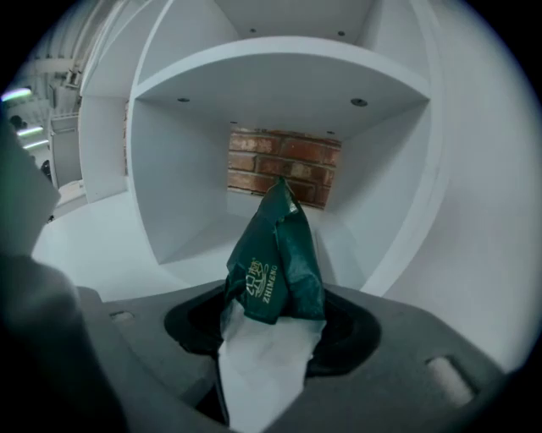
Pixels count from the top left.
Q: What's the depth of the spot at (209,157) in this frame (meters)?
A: 0.223 m
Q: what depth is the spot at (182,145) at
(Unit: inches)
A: 6.0 in
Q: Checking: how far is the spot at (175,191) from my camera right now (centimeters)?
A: 16.7 cm
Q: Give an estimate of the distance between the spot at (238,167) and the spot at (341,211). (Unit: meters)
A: 0.352 m
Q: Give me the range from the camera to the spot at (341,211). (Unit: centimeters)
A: 21.7 cm
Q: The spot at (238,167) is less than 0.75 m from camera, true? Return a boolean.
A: true
